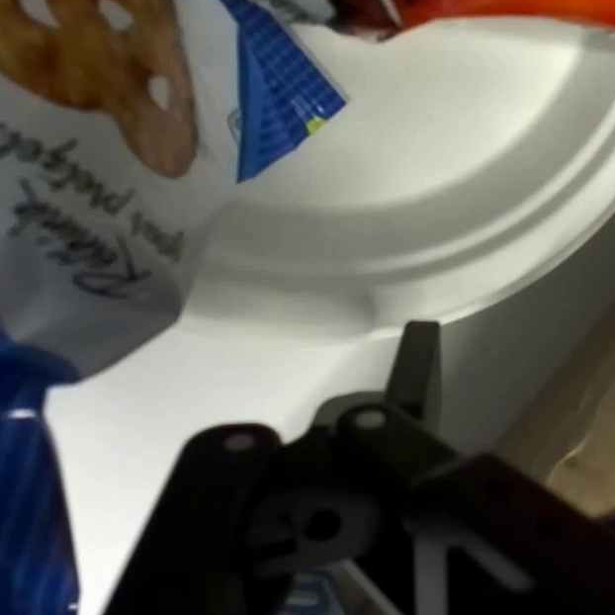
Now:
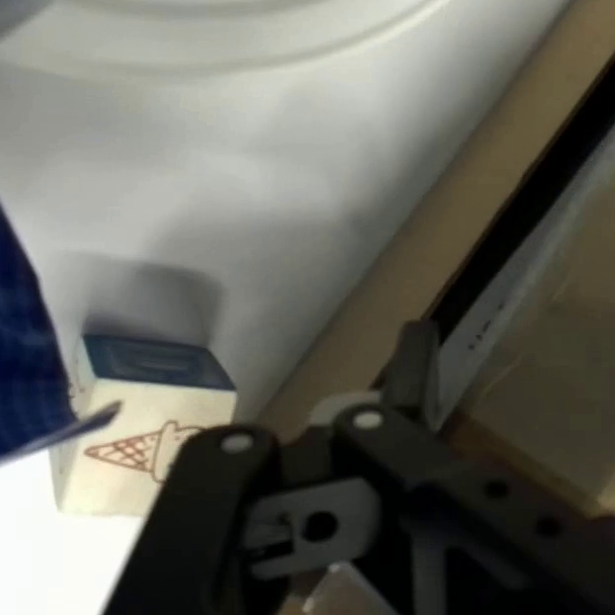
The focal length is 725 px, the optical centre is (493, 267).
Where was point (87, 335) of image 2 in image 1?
hidden
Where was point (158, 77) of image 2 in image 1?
[317, 336]
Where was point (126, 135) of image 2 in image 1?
[280, 377]
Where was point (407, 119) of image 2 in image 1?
[524, 346]
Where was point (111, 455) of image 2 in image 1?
out of view
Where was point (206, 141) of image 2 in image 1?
[346, 378]
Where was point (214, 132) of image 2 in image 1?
[354, 370]
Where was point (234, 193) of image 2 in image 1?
hidden
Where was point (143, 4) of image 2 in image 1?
[311, 273]
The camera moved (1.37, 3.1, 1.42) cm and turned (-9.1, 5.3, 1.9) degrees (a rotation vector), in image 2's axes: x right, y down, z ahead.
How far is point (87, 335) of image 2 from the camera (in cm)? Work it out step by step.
Same point in image 1: hidden, so can't triangulate
Depth ≈ 17.0 cm
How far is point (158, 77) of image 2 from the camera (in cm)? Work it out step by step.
Same point in image 1: (317, 336)
Lens distortion: small
With the camera's turn undone = (317, 336) rotated by (9.1, -5.3, -1.9) degrees = (245, 228)
Disparity in y = 228 - 77 = 151 px
Pixels from centre = 228 - 267 = -39 px
Depth = (focal length · move down - pixels from centre · move ahead) / disparity = (725 · 3.1 - (-39) · 1.42) / 151 = (2247.5 - (-55.38)) / 151 = 2302.88 / 151 = 15.3 cm
